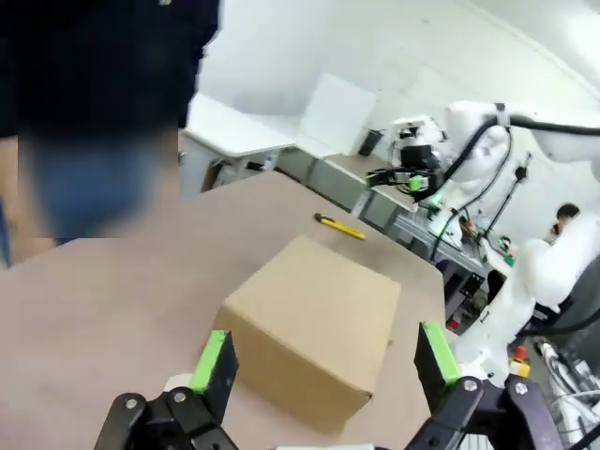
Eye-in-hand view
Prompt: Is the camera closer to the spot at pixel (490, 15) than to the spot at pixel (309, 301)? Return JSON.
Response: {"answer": false}

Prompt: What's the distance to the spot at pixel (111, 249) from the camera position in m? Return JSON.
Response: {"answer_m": 0.434}

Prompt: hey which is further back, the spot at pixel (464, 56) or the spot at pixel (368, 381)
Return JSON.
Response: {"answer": "spot at pixel (464, 56)"}

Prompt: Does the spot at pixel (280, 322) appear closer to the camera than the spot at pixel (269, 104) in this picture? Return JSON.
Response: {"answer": true}

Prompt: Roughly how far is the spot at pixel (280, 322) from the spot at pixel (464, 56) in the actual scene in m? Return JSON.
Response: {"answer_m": 3.169}

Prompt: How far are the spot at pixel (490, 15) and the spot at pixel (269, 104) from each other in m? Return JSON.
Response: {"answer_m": 2.264}

